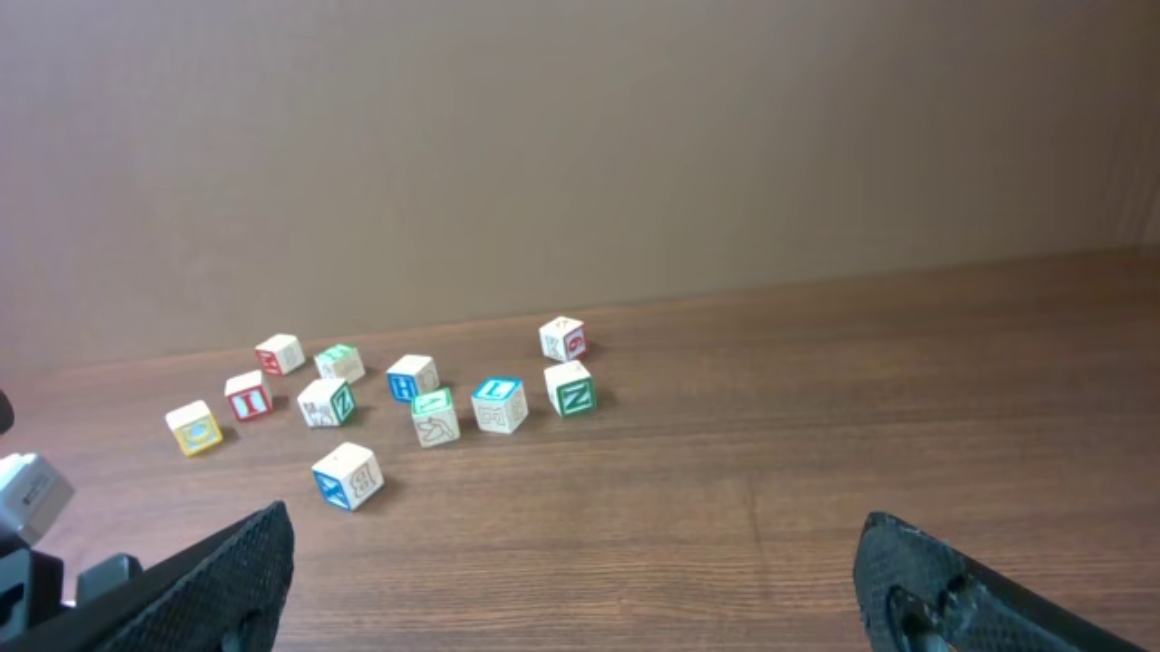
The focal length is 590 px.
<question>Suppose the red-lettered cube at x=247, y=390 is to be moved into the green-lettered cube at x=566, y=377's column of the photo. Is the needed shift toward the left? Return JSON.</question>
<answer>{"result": "no"}</answer>
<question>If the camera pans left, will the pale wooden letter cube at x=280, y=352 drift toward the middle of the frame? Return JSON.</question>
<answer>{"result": "yes"}</answer>
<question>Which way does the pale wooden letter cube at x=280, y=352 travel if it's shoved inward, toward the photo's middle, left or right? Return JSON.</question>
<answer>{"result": "right"}</answer>
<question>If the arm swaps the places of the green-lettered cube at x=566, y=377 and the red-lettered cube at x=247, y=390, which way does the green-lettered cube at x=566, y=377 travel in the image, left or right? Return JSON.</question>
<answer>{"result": "left"}</answer>
